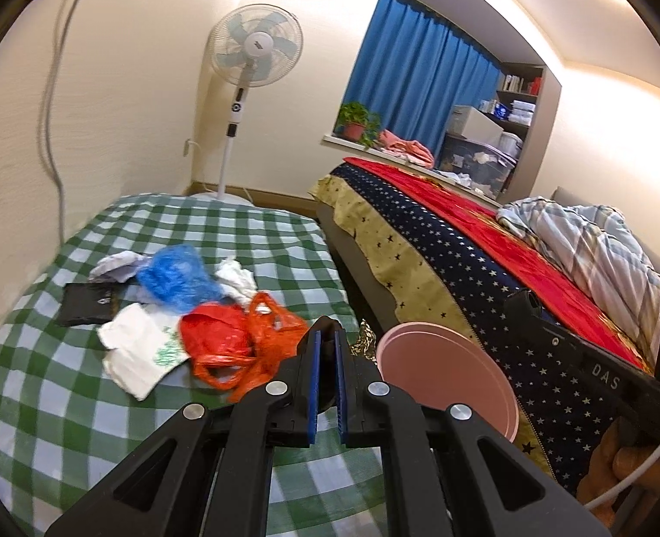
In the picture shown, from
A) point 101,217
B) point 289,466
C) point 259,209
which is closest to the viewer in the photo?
point 289,466

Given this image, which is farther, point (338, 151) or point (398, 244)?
point (338, 151)

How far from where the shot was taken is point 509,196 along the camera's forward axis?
2107 millimetres

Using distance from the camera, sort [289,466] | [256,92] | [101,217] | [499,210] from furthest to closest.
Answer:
[256,92]
[499,210]
[101,217]
[289,466]

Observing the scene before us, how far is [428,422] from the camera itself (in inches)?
2.61

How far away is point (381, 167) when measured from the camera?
1.006 metres

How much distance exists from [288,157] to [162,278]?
4.632 ft

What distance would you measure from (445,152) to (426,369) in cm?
250.9

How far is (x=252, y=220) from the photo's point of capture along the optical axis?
0.526 metres

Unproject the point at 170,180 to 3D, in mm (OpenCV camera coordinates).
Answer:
(-671, -369, 936)

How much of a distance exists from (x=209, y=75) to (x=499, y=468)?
1.605m

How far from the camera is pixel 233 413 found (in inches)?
2.55

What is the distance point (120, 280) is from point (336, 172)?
104.2 centimetres

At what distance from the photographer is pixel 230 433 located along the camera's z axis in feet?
0.184

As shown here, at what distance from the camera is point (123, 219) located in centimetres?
37.9

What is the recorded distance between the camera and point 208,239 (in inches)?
17.09

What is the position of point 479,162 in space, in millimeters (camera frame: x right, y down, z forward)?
(1316, -933, 1946)

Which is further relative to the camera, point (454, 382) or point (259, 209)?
point (259, 209)

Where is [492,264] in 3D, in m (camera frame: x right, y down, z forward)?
(0.297, -0.008, 0.423)

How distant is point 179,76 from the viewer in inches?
24.68

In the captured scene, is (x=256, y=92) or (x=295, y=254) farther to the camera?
(x=256, y=92)

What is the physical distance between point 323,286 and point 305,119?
134.3 centimetres

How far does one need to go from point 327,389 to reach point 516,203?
1.379 m
